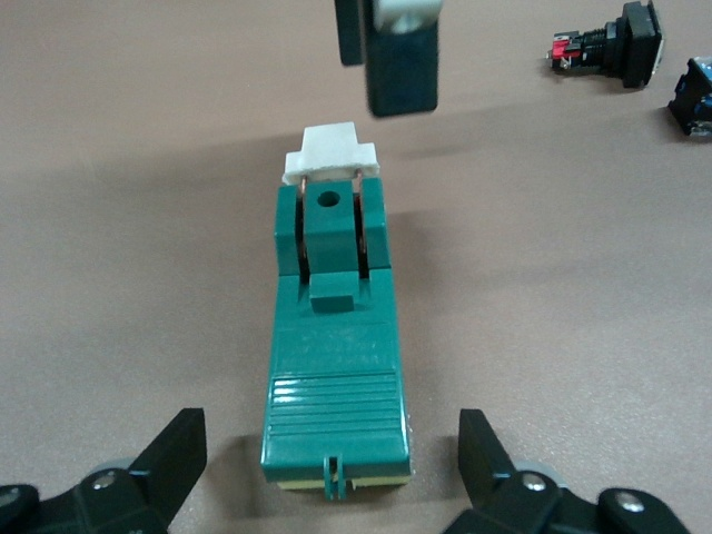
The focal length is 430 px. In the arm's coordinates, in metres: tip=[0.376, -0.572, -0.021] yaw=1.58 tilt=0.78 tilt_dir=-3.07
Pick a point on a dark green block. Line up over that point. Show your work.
Dark green block: pixel (335, 368)
Where the gripper would land: (332, 434)
Offset right in the image ~ 0.006 m
Offset up in the image ~ 0.005 m
Image right, in the arm's axes = (cos(yaw), sin(yaw)) = (cos(1.58), sin(1.58)) = (-0.009, 1.000)
Image up, in the arm's axes = (-sin(yaw), cos(yaw)) = (-1.000, -0.009)
Move = offset right * image right + offset up * image up = 0.006 * (-0.009, 1.000) + 0.005 * (-1.000, -0.009) = (-0.005, 0.006) m
Target = tip + move = (0.376, -0.572) + (-0.005, 0.006) = (0.371, -0.566) m
Length of the move = sqrt((-0.005)**2 + 0.006**2) = 0.008 m
Lined up before moving (within 0.02 m)? 0.008 < 0.02, so yes
